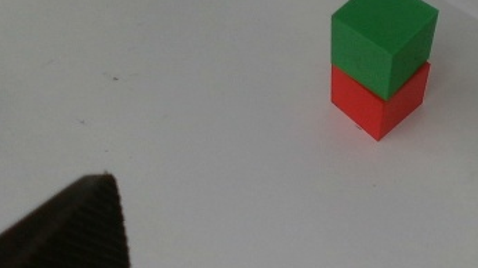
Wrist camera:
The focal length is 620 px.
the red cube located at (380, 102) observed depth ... 41.3 cm
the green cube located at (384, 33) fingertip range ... 27.0 cm
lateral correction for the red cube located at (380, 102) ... right
